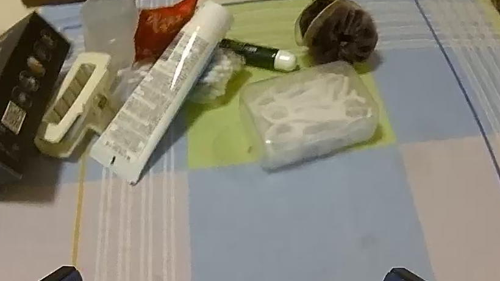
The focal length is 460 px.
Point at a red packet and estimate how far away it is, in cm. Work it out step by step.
Location: (164, 24)
Opposite edges: (144, 9), (177, 34)
Span in pixels = sqrt((177 - 144)**2 + (34 - 9)**2) = 41 px
Physical span ~ 3.0 cm
Depth = focal length * physical span / span in pixels = 460 * 3.0 / 41 = 33.7 cm
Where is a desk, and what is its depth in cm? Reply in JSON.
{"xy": [235, 228], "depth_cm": 27.5}
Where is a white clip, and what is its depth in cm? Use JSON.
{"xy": [76, 100], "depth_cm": 30.3}
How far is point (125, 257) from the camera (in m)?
0.269
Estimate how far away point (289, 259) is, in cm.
26.2
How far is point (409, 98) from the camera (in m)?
0.323
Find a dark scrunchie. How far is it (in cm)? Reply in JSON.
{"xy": [341, 33], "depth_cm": 31.4}
